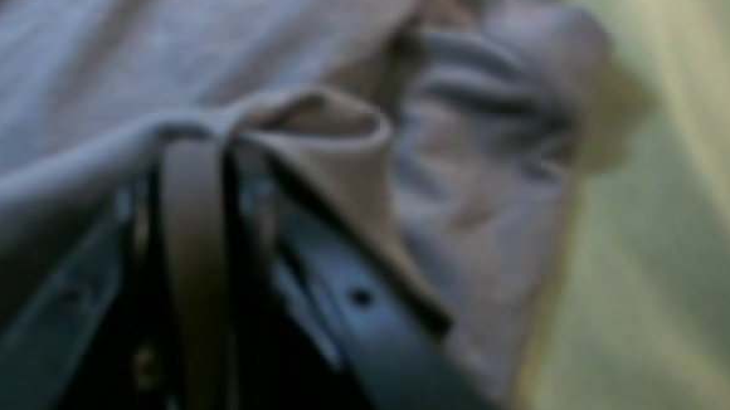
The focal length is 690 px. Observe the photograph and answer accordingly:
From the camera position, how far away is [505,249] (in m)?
0.235

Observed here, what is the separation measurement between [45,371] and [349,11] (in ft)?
0.751

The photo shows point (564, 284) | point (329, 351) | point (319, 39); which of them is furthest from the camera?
point (319, 39)

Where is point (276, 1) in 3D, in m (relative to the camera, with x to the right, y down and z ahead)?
(-0.038, -0.084, 0.291)

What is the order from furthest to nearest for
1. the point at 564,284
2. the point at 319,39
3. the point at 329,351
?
the point at 319,39, the point at 564,284, the point at 329,351

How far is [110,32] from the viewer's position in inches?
11.57

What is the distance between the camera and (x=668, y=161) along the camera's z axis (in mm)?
244

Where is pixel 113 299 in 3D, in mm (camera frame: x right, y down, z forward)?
(-30, 11, 79)

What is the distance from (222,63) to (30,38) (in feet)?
0.331

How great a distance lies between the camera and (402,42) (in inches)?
10.69

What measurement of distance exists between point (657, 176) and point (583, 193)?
2.2 cm

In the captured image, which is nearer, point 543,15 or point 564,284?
point 564,284

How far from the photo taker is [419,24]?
274 mm

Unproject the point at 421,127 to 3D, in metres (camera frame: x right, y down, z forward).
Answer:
(0.018, -0.027, 0.256)

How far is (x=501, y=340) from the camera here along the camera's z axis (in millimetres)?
221

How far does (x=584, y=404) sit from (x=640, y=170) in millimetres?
78

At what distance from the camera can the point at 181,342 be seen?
0.310ft

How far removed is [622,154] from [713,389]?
3.05 inches

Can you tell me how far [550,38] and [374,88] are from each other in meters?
0.064

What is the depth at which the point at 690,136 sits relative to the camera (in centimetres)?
24.7

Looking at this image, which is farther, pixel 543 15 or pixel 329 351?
pixel 543 15

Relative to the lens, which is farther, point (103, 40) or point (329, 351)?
point (103, 40)

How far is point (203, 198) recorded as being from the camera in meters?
0.098
